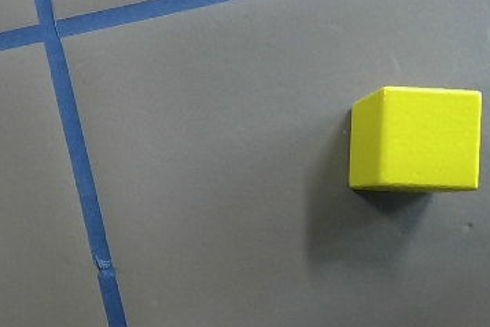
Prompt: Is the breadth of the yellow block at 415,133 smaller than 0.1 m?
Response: yes

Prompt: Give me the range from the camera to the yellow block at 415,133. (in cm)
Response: 31.2 cm

